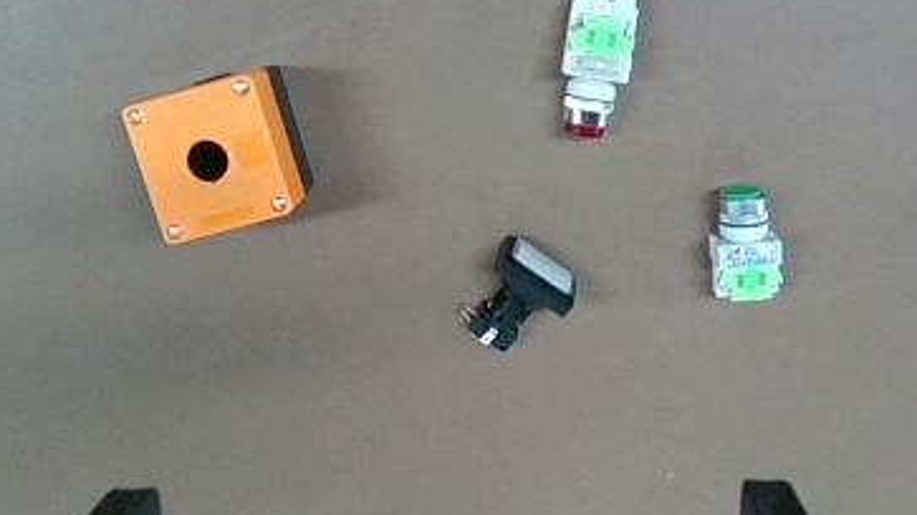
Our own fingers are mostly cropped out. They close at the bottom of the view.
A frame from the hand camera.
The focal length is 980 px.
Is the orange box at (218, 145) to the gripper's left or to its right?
Left.
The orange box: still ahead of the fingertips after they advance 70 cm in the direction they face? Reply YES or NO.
NO.
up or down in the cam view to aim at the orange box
Up.
